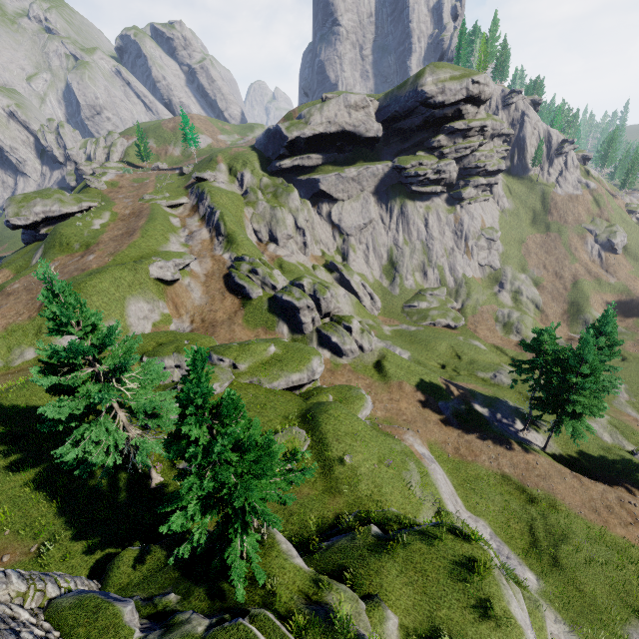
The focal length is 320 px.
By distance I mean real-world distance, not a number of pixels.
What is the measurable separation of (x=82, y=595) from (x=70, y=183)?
316ft

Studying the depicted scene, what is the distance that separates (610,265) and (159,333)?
3553 inches

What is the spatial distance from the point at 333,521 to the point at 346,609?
18.9 feet

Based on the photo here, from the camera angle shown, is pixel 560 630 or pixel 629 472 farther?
pixel 629 472

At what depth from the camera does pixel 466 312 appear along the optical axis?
212 ft

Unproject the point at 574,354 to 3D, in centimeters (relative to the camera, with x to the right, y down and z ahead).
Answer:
(2132, 296, 2670)

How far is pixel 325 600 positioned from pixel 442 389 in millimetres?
28508

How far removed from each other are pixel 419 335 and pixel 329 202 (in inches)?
1343

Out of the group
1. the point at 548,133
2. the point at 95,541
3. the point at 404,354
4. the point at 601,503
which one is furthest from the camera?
the point at 548,133

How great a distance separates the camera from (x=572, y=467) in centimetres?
3142

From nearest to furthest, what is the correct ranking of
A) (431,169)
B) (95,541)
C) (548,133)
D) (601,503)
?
(95,541)
(601,503)
(431,169)
(548,133)

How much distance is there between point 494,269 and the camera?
232ft

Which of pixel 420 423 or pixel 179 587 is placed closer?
pixel 179 587

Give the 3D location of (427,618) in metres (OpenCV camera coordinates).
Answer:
(3.65, 10.07, 10.76)

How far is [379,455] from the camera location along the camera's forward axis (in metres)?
19.5

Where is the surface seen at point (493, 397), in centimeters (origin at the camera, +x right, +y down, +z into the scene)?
(2116, 952, 3881)

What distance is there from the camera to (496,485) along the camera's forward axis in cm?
2780

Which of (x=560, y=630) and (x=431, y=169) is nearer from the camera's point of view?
(x=560, y=630)

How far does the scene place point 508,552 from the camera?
70.9ft

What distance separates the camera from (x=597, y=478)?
30.2 m

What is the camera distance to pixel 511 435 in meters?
32.1

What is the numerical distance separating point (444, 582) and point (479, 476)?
19837 mm

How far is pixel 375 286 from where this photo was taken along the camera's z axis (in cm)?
6725
